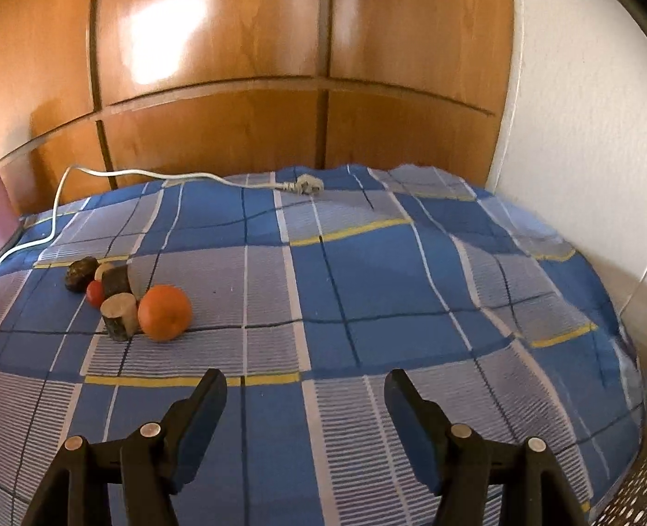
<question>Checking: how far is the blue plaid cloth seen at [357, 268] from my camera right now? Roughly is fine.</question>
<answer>Estimated at 27 centimetres.</answer>
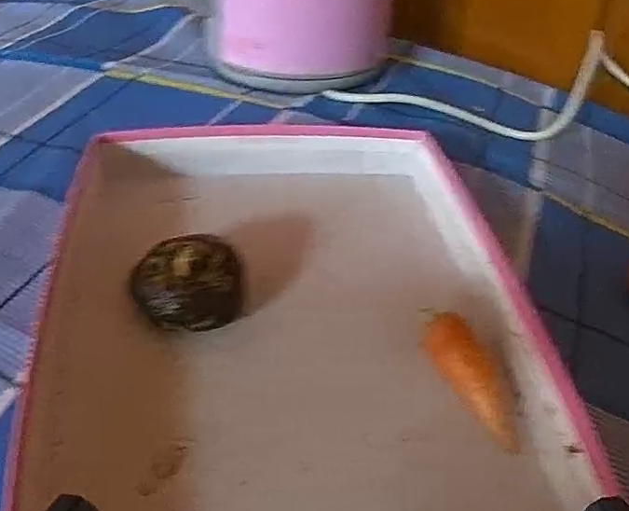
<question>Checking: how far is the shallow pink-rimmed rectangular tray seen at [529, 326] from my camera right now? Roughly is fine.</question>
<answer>Estimated at 21 centimetres.</answer>
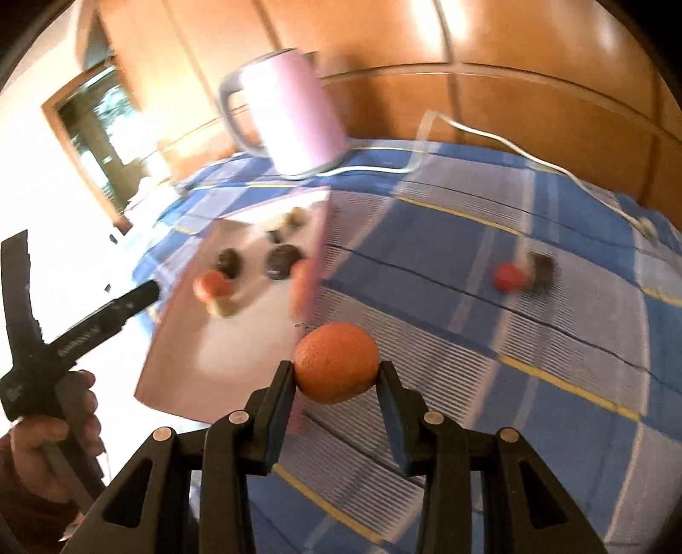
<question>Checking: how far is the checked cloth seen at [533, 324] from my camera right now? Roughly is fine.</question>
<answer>Estimated at 17 centimetres.</answer>
